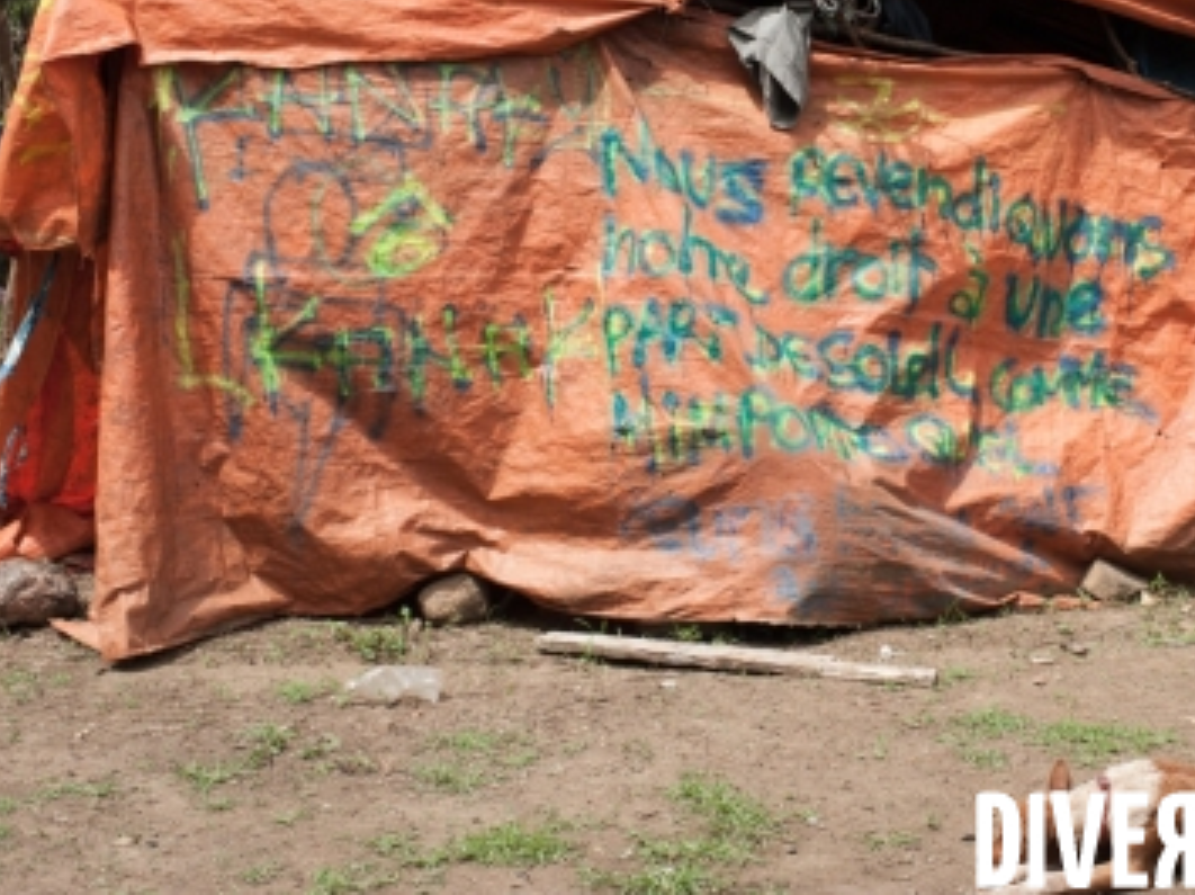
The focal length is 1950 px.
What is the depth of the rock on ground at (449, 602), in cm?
618.4
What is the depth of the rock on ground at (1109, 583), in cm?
680.1
